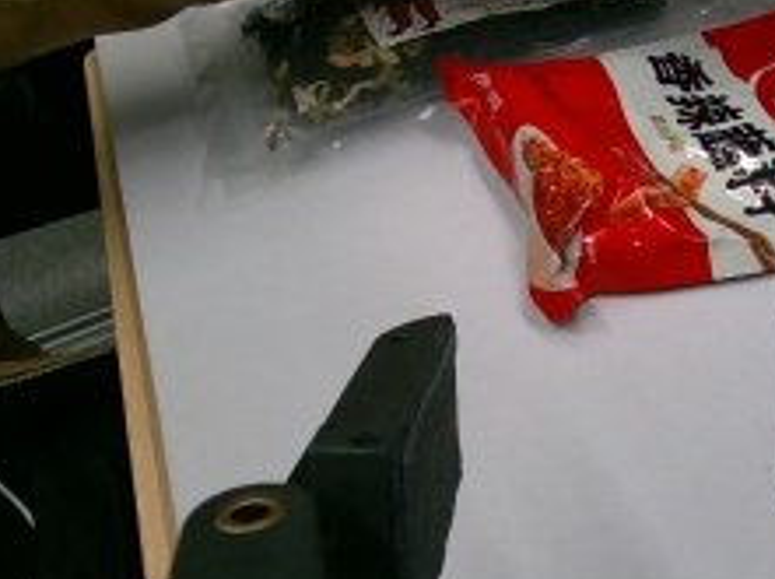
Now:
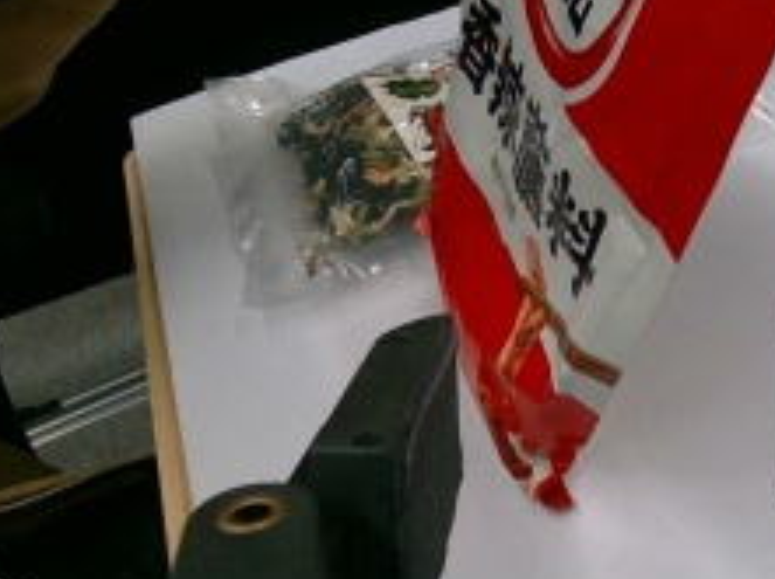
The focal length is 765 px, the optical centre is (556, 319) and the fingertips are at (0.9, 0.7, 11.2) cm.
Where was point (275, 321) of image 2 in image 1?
[235, 191]
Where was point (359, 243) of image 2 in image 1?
[321, 120]
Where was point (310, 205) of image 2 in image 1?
[273, 87]
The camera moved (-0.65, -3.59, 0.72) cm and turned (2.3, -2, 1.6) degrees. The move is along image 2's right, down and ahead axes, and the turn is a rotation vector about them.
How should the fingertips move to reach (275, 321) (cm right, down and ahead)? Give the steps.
Same point in image 1: (235, 191)
Lens distortion: small
Without the rotation = (235, 191) rotated by (-2.3, 2, -1.6) degrees = (265, 232)
Shift in y = 232 − 321 = -89 px
Pixels from centre = 232 − 319 = -87 px
Depth = (focal length × move down − pixels from centre × move ahead) / shift = (765 × (-3.59) − (-87) × 0.72) / (-89) = (-2746.35 − (-62.64)) / (-89) = -2683.71 / (-89) = 30.2 cm
Right of the camera = (x − centre x) × depth / focal length = (275 − 556) × 30.2 / 765 = -11.1 cm
Down from the camera = (y − centre y) × depth / focal length = (321 − 319) × 30.2 / 765 = 0.1 cm
From the fingertips = (right, down, depth) − fingertips = (-11.1, 0.1, 30.2) − (0.9, 0.7, 11.2) = (-12.0, -0.6, 19.0) cm
Between the fingers? no
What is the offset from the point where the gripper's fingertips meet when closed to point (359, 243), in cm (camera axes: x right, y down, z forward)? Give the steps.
Same point in image 1: (321, 120)
Lens distortion: small
Without the rotation = (321, 120) rotated by (-2.3, 2, -1.6) degrees = (347, 160)
Shift in y = 160 − 243 = -83 px
Pixels from centre = 160 − 319 = -159 px
Depth = (focal length × move down − pixels from centre × move ahead) / shift = (765 × (-3.59) − (-159) × 0.72) / (-83) = (-2746.35 − (-114.48)) / (-83) = -2631.87 / (-83) = 31.7 cm
Right of the camera = (x − centre x) × depth / focal length = (359 − 556) × 31.7 / 765 = -8.2 cm
Down from the camera = (y − centre y) × depth / focal length = (243 − 319) × 31.7 / 765 = -3.1 cm
From the fingertips = (right, down, depth) − fingertips = (-8.2, -3.1, 31.7) − (0.9, 0.7, 11.2) = (-9.1, -3.8, 20.5) cm
Between the fingers? no
